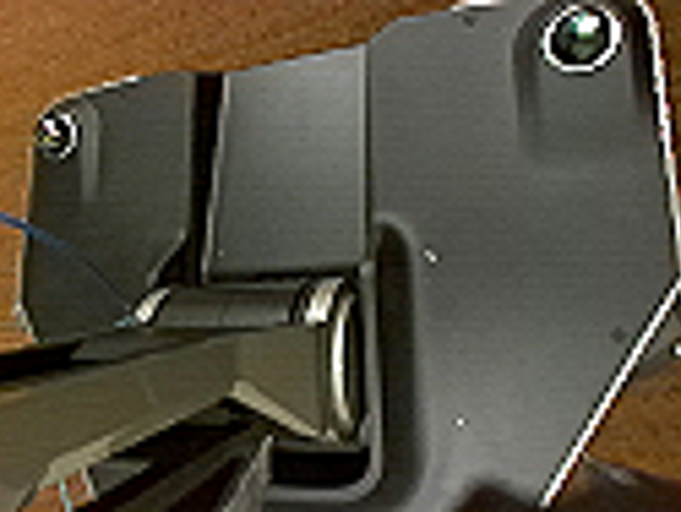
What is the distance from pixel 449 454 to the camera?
1.265 feet

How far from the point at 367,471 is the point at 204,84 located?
41.9 cm

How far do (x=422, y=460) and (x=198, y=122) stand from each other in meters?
0.396

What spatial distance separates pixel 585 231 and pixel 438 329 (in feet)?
0.451

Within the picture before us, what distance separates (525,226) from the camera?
1.292 feet

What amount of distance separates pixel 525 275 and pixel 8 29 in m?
1.000

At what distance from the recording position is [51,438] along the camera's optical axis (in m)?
0.164

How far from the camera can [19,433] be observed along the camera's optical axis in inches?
6.13

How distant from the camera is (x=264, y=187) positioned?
0.509m

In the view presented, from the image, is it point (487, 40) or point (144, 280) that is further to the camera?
point (144, 280)

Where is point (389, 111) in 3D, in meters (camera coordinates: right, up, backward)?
(0.044, 0.130, -0.440)

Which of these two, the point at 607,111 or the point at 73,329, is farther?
the point at 73,329

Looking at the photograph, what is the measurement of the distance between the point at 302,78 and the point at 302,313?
0.275 metres

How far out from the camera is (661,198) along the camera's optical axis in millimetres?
365

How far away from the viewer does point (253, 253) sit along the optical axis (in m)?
0.501

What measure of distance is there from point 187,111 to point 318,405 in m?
0.347

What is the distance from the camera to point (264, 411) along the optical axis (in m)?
0.288

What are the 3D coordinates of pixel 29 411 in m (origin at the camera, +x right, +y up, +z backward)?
(-0.099, -0.050, -0.158)

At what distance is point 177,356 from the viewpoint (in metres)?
0.216

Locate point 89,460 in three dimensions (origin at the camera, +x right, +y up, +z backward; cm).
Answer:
(-9.1, -7.5, -18.1)
